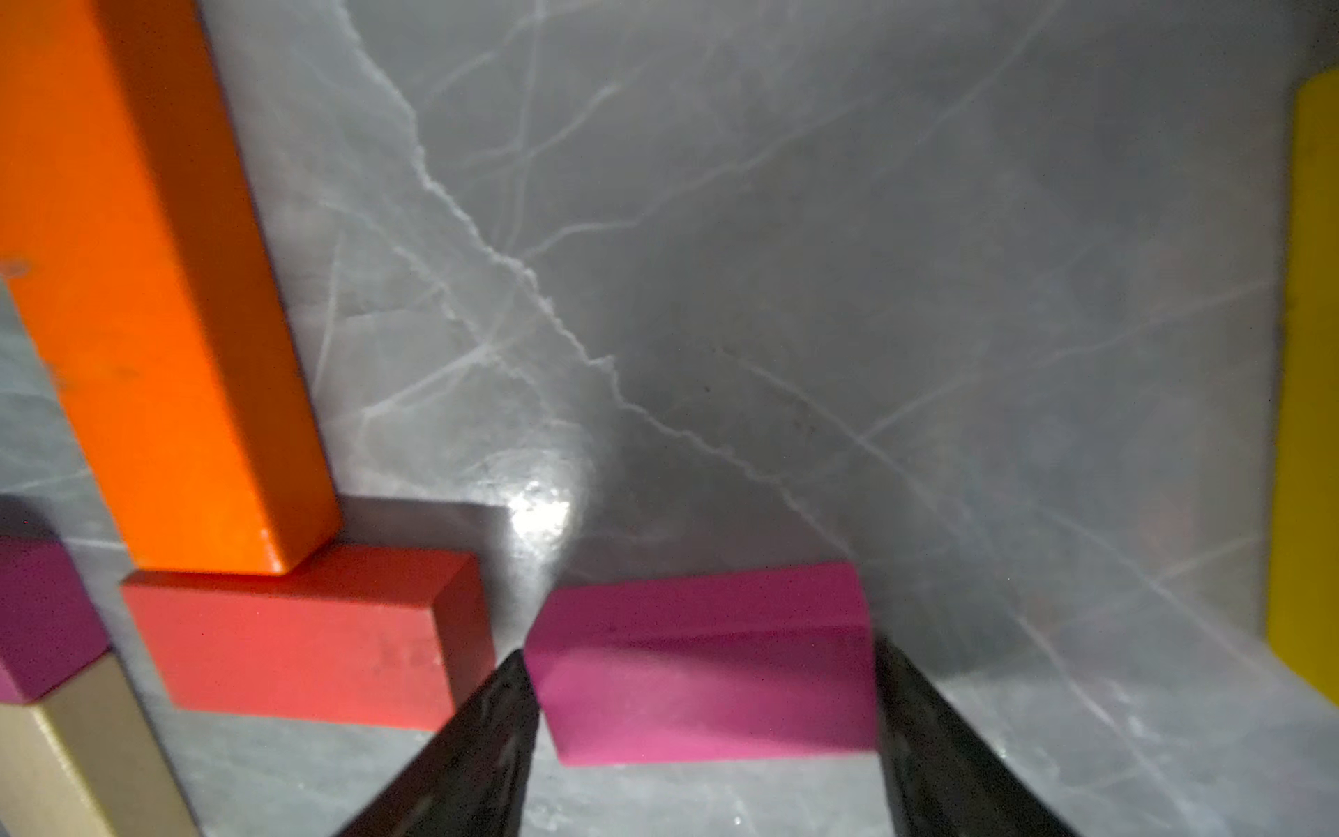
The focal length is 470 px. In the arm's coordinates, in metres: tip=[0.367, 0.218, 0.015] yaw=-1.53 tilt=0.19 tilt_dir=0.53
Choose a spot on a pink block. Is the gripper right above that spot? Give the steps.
Pink block: pixel (696, 681)
Where the gripper would land: (686, 678)
Error right in the image ≈ 0.002 m
Error up in the image ≈ 0.009 m
Image right, in the arm's axes = (cos(yaw), sin(yaw)) = (cos(-1.53), sin(-1.53)) = (0.041, -0.999)
Image up, in the arm's axes = (-sin(yaw), cos(yaw)) = (0.999, 0.041)
Move = error right × image right + error up × image up = 0.002 × (0.041, -0.999) + 0.009 × (0.999, 0.041) = (0.009, -0.002) m
Target = tip + move = (0.367, 0.218) + (0.009, -0.002) = (0.376, 0.216) m
Distance to move = √(0.009² + (-0.002)²) = 0.009 m
Lined up (within 0.02 m)? 0.009 < 0.02, so yes
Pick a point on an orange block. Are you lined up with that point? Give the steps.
Orange block: pixel (160, 289)
Where the gripper would land: (686, 678)
Error right in the image ≈ -0.075 m
Error up in the image ≈ 0.071 m
Image right, in the arm's axes = (cos(yaw), sin(yaw)) = (cos(-1.53), sin(-1.53)) = (0.041, -0.999)
Image up, in the arm's axes = (-sin(yaw), cos(yaw)) = (0.999, 0.041)
Move = error right × image right + error up × image up = -0.075 × (0.041, -0.999) + 0.071 × (0.999, 0.041) = (0.068, 0.078) m
Target = tip + move = (0.367, 0.218) + (0.068, 0.078) = (0.435, 0.296) m
Distance to move = √(0.068² + 0.078²) = 0.103 m
Lined up (within 0.02 m)? 0.103 ≥ 0.02, so no
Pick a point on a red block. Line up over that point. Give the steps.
Red block: pixel (305, 644)
Where the gripper would land: (686, 678)
Error right in the image ≈ -0.072 m
Error up in the image ≈ 0.011 m
Image right, in the arm's axes = (cos(yaw), sin(yaw)) = (cos(-1.53), sin(-1.53)) = (0.041, -0.999)
Image up, in the arm's axes = (-sin(yaw), cos(yaw)) = (0.999, 0.041)
Move = error right × image right + error up × image up = -0.072 × (0.041, -0.999) + 0.011 × (0.999, 0.041) = (0.008, 0.072) m
Target = tip + move = (0.367, 0.218) + (0.008, 0.072) = (0.375, 0.290) m
Distance to move = √(0.008² + 0.072²) = 0.072 m
Already lined up (within 0.02 m)? 0.072 ≥ 0.02, so no
